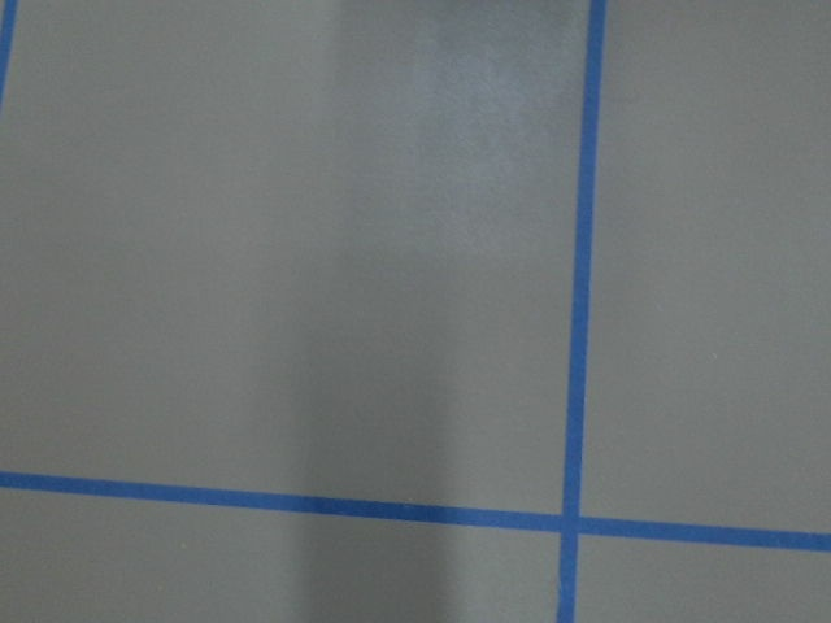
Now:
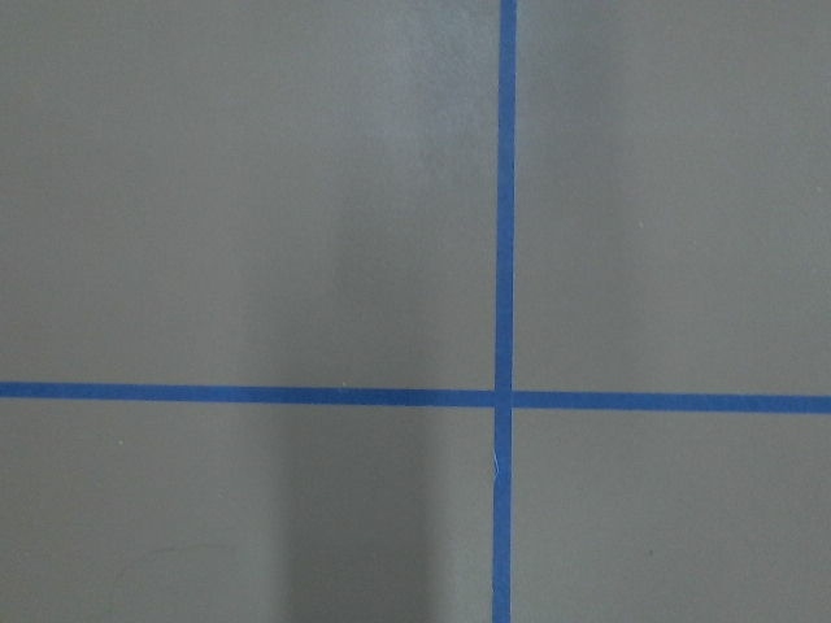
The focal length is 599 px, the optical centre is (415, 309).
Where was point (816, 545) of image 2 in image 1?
out of view
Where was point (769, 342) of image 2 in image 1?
out of view
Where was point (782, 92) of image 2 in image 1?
out of view
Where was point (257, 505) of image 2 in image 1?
out of view
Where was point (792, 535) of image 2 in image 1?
out of view
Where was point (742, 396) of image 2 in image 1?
out of view
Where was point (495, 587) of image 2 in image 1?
out of view
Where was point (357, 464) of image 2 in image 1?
out of view
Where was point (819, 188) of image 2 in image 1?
out of view
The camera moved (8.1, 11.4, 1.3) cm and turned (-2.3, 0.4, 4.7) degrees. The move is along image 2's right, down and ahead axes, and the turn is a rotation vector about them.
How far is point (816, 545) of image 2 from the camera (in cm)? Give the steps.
Same point in image 1: out of view, so can't triangulate
Estimated depth ≈ 31.7 cm
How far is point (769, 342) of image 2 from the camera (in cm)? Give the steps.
Same point in image 1: out of view, so can't triangulate
Estimated depth ≈ 32.6 cm
